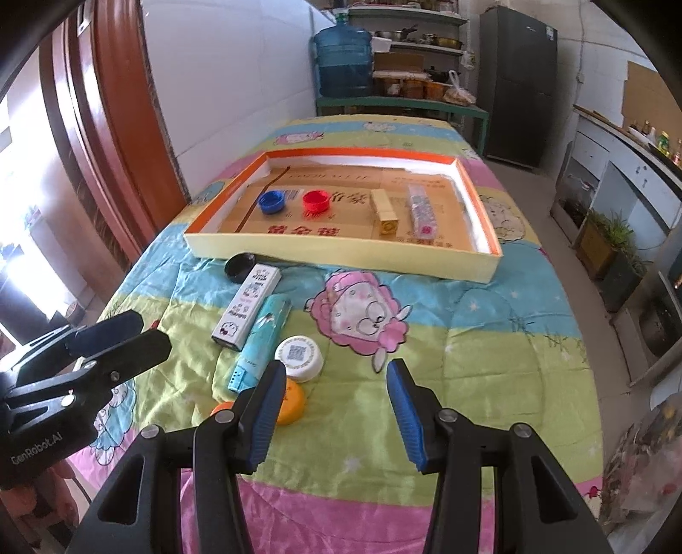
(1) i need the depth for point (360,188)
I need it in cm. No need to be exact. Digits only.
Solution: 30
(2) i need the depth for point (317,320)
I need it in cm. No need to be exact. Digits only.
Solution: 19
(3) i need the depth for point (229,252)
I need it in cm. No need to be exact. Digits only.
Solution: 23
